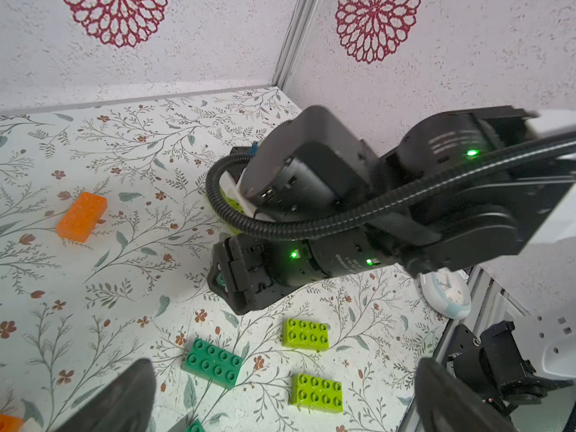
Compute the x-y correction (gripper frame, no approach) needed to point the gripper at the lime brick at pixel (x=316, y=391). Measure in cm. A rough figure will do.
right: 4, then down: 25
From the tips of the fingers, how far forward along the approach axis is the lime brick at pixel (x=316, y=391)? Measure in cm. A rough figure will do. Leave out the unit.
15
